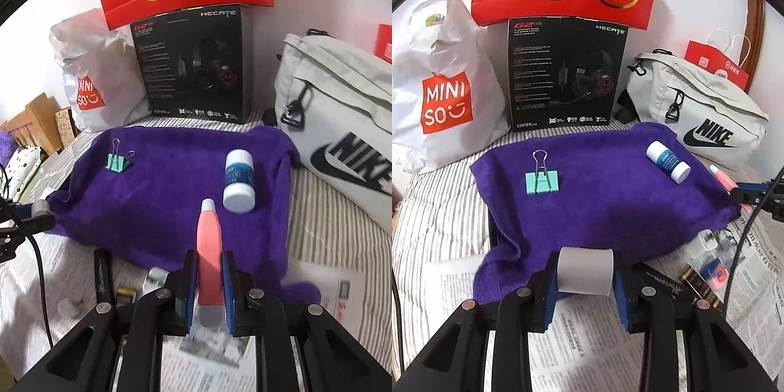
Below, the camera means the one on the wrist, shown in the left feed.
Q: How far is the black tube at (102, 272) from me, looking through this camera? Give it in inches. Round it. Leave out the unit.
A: 8
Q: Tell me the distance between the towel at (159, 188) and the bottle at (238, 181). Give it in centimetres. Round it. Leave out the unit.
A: 11
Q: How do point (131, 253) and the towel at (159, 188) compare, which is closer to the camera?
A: point (131, 253)
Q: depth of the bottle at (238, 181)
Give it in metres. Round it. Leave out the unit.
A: 0.21
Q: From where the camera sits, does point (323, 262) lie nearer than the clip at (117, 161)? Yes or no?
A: Yes.
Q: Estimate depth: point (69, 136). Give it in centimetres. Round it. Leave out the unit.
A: 71
